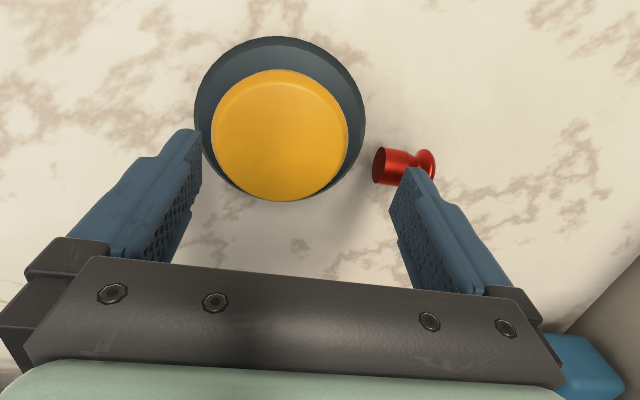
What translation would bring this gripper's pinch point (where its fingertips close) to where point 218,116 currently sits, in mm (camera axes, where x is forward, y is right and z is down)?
(14, -46, -32)

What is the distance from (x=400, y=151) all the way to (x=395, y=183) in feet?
0.061

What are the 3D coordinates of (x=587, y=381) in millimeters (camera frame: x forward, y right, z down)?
(270, 230, 156)

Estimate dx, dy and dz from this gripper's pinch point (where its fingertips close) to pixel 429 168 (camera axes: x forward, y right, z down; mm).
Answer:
(25, 69, -5)

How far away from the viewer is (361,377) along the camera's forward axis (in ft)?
0.179

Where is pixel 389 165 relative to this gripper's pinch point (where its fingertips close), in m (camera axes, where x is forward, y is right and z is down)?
(0.023, 0.047, -0.007)

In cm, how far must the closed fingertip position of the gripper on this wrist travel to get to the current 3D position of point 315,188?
4.1

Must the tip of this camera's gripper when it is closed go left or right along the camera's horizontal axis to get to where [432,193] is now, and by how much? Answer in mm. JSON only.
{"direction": "right", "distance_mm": 55}

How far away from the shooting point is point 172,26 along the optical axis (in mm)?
166

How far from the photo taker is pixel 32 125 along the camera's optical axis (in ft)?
0.616

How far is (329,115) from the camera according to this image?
0.170 meters

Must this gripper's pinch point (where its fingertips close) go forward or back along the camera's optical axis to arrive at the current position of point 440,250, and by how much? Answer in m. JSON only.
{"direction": "back", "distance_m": 0.046}

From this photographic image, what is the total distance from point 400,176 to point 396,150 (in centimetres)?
1.6

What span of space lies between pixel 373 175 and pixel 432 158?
35mm

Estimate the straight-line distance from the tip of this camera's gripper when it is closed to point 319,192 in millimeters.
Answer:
71

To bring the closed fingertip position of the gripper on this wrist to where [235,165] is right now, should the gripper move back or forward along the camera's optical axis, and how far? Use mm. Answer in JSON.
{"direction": "forward", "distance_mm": 28}

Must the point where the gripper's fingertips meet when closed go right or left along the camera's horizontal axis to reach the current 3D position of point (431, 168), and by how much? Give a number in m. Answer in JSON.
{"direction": "right", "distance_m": 0.070}

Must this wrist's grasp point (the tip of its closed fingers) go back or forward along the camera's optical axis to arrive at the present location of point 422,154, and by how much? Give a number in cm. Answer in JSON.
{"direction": "forward", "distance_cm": 3.2}

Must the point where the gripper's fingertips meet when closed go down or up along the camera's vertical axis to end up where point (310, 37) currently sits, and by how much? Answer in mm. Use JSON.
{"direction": "up", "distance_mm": 78}

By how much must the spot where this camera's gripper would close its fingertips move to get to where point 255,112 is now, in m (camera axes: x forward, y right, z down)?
(0.013, -0.026, -0.034)
